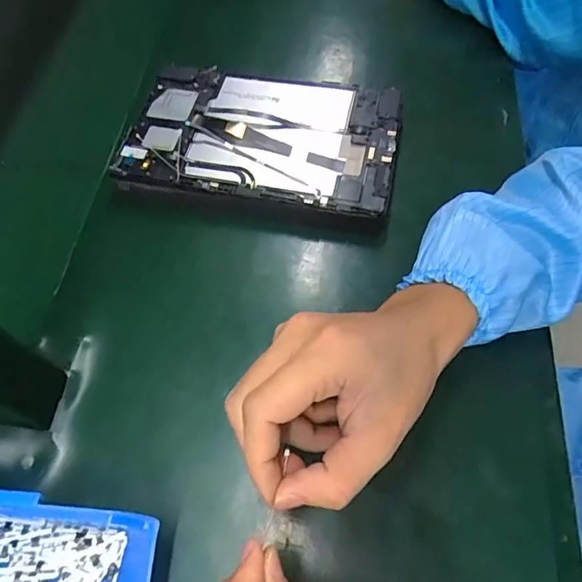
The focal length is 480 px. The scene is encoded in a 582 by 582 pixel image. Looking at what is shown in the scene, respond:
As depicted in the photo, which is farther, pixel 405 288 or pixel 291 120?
pixel 291 120

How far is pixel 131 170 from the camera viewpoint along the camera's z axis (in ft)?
1.379

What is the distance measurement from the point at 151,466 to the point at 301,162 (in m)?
0.272

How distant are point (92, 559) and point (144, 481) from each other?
0.052 metres

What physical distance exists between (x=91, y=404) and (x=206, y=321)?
102 millimetres

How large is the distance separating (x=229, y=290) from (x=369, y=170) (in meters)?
0.156

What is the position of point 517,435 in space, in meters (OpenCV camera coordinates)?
(0.150, 0.096, 0.317)

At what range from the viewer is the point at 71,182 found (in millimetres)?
458

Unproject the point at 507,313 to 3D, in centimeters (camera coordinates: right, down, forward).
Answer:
(13.1, 1.4, 29.0)

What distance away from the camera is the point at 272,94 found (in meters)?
0.458

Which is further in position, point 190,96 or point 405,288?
point 190,96

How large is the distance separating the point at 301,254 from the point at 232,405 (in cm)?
19.4

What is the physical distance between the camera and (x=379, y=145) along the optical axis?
0.417 metres

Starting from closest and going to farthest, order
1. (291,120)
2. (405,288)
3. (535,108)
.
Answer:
(405,288) < (291,120) < (535,108)

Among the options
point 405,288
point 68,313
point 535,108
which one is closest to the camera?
point 405,288

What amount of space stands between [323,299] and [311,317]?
16.1cm

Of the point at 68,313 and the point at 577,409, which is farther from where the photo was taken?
the point at 577,409

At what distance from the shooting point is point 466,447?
1.032ft

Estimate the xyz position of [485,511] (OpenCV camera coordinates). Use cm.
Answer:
(12.3, 14.0, 30.2)

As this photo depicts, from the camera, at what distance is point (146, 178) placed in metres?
0.418

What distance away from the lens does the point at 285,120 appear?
440 millimetres

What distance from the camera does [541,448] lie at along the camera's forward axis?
31.6cm

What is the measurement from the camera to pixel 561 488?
0.307 meters
